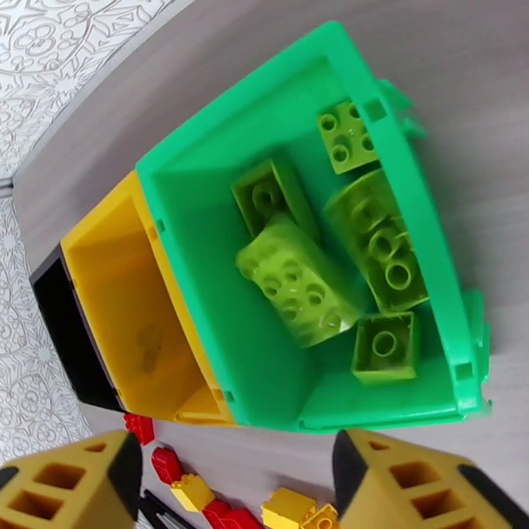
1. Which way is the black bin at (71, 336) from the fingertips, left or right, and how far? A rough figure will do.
0.18 m left.
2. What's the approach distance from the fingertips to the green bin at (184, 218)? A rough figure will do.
Something like 0.11 m.
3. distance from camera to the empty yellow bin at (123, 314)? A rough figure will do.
Maybe 0.27 m.
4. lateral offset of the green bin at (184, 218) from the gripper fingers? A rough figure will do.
Approximately 0.03 m left.
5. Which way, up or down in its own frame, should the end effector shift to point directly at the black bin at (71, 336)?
It's down.
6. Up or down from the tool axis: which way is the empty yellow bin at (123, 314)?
The gripper should go down.
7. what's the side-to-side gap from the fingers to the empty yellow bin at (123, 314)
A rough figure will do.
0.09 m left.
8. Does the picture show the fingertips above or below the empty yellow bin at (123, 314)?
In the picture, the fingertips are below the empty yellow bin at (123, 314).
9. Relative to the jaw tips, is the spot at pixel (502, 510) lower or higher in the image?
The spot at pixel (502, 510) is lower in the image.
